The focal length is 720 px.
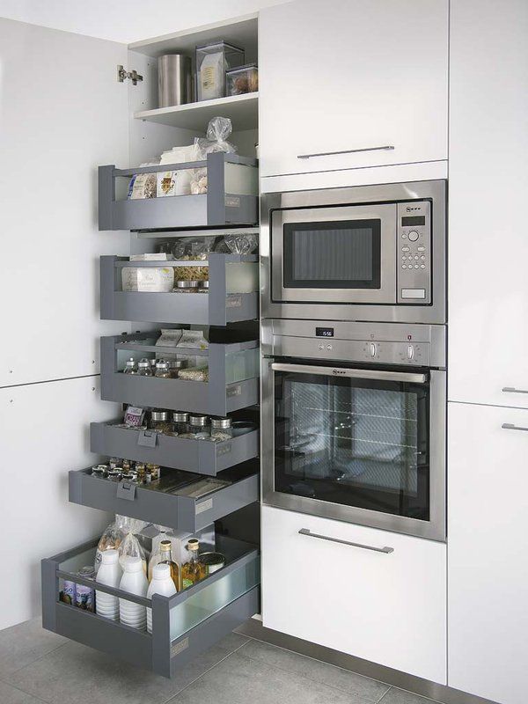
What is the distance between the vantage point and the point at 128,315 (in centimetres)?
231

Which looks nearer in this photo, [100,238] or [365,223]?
[365,223]

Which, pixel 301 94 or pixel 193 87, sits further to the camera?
pixel 193 87

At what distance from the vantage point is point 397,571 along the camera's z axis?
6.73ft

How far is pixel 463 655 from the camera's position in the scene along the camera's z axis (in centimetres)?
196

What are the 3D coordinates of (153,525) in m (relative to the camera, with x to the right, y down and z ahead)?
(-0.37, 0.58, 2.41)

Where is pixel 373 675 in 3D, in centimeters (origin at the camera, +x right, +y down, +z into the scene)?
(34, 101, 224)

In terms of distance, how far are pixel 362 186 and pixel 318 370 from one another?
0.54 metres

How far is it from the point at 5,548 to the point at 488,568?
1433 millimetres

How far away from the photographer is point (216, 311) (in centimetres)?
210

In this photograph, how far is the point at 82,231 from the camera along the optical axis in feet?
7.84

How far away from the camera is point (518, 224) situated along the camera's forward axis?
5.88ft

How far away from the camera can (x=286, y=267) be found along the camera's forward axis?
2.17 m

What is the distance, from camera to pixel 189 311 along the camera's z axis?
2.18 metres

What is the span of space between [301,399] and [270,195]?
63 centimetres

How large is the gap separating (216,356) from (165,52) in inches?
46.1

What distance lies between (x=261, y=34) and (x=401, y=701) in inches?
79.8

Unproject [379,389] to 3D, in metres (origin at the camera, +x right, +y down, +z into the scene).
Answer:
(0.33, 0.11, 2.05)

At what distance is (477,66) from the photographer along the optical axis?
71.5 inches

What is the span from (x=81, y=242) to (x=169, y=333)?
16.6 inches
